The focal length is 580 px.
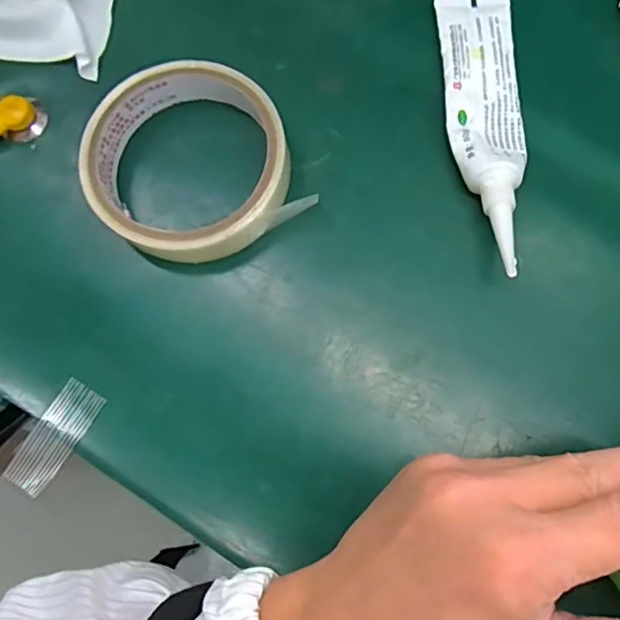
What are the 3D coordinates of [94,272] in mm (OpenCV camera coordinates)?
(-99, -18, 287)

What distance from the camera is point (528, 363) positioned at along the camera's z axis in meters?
0.252

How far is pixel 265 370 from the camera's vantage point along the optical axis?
26.2cm

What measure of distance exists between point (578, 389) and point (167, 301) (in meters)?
0.194

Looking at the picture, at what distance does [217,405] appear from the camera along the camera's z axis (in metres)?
0.260

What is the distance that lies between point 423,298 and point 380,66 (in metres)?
0.123

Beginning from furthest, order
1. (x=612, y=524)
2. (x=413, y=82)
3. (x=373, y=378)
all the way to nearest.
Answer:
(x=413, y=82) → (x=373, y=378) → (x=612, y=524)

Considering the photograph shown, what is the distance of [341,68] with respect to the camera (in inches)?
11.56

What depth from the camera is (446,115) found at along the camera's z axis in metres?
0.274

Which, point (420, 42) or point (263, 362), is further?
point (420, 42)

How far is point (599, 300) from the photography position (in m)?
0.255

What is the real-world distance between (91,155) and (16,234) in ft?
0.186

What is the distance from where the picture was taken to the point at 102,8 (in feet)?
1.032

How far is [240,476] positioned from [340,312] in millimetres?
85

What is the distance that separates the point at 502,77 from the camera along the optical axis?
274 mm

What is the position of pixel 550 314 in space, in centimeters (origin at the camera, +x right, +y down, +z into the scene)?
(11.3, 0.2, 25.5)

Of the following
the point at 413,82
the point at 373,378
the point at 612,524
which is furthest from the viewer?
the point at 413,82

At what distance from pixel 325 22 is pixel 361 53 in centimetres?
2.7

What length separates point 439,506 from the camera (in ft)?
0.552

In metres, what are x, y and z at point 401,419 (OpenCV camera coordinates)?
(0.042, 0.049, 0.252)

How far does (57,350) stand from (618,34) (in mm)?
315

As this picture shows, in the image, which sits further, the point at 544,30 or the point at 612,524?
the point at 544,30
